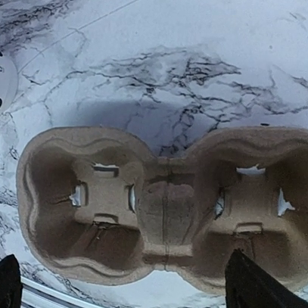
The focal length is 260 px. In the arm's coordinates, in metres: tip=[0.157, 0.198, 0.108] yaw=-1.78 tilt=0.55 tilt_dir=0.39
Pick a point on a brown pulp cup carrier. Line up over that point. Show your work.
Brown pulp cup carrier: pixel (180, 203)
Going straight down, the gripper lands at: (152, 229)
Gap right in the picture ~ 0.016 m
Gap up in the picture ~ 0.017 m
Picture right, in the arm's axes = (cos(yaw), sin(yaw)) = (cos(-1.78), sin(-1.78)) = (-0.208, -0.978)
Picture up, in the arm's axes = (-sin(yaw), cos(yaw)) = (0.978, -0.208)
Move = gap right * picture right + gap up * picture up = 0.016 * (-0.208, -0.978) + 0.017 * (0.978, -0.208) = (0.013, -0.019) m
New position = tip + move = (0.157, 0.198) + (0.013, -0.019) = (0.170, 0.179) m
Length of the move = sqrt(0.013**2 + (-0.019)**2) = 0.023 m
Already lined up (within 0.02 m)? 0.023 >= 0.02, so no
